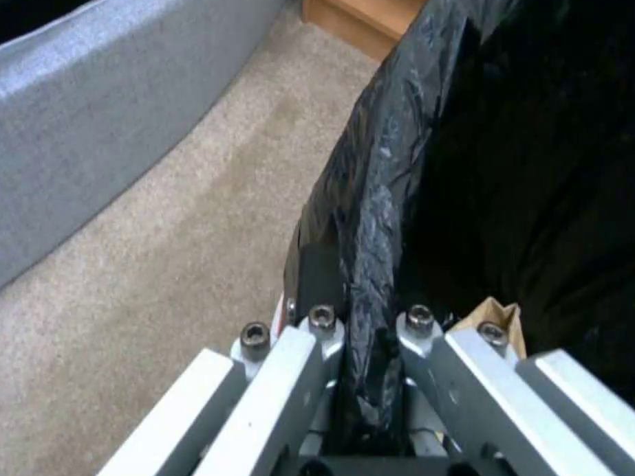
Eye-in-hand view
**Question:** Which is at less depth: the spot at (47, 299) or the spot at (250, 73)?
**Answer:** the spot at (47, 299)

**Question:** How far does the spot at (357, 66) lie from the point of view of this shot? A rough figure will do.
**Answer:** 694 mm

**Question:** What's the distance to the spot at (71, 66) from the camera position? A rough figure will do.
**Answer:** 351 mm

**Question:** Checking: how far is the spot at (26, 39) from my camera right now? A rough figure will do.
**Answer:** 330 mm

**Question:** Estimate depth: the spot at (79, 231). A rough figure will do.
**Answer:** 453 mm

